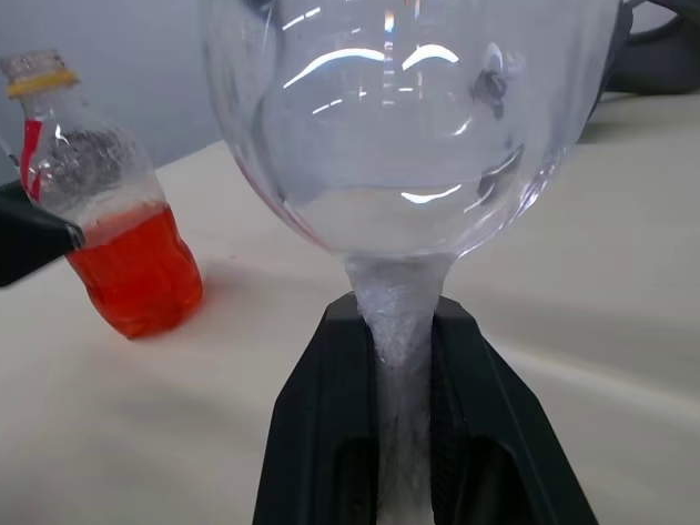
Prompt: Quick one: the spot at pixel [27, 144] or the spot at pixel [164, 322], which is farther out from the camera?
Response: the spot at pixel [164, 322]

Prompt: what is distance between the spot at pixel [161, 289] and the bottle at [117, 220]
Response: 4.8 centimeters

Prompt: How far from the camera would you say the bottle at [117, 220] is?
Response: 24.5 centimeters

Prompt: how far between the spot at pixel [137, 264] and the spot at pixel [27, 144]
Response: 8.2 centimeters

